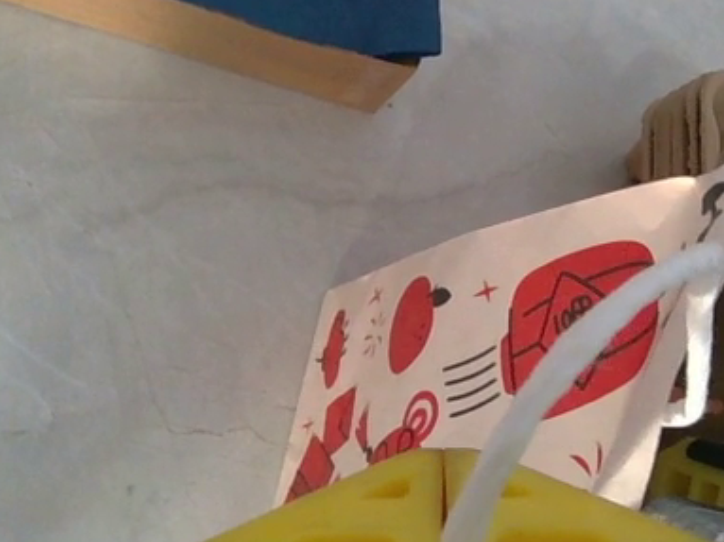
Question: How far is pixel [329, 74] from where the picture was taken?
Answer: The camera is 37.6 cm from pixel [329, 74].

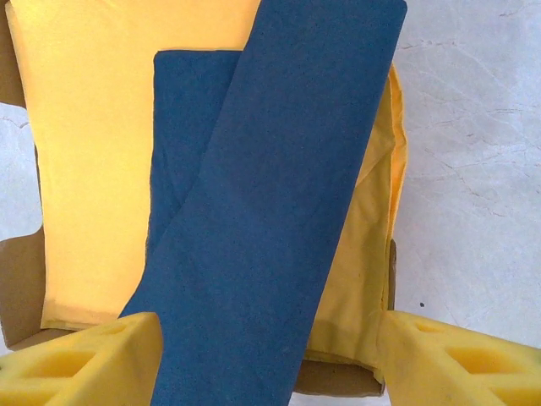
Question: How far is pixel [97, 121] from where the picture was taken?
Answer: The camera is 18.7 cm from pixel [97, 121].

